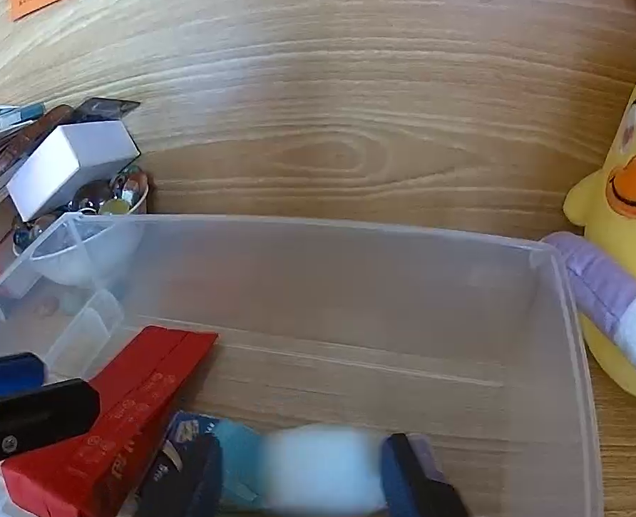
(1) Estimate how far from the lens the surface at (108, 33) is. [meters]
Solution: 0.261
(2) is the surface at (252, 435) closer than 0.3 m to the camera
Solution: yes
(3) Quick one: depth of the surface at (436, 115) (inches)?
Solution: 10.2
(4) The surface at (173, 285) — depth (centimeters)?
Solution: 23.6
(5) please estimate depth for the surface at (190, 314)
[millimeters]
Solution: 247
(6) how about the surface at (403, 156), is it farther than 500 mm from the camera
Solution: no
